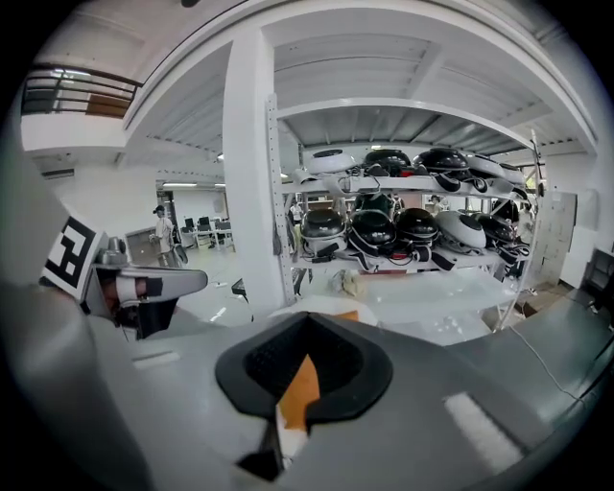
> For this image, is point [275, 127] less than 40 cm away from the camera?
nope
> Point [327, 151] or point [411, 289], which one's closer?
point [327, 151]
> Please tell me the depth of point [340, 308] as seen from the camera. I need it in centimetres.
73.3
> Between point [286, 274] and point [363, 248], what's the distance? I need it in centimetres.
47.2
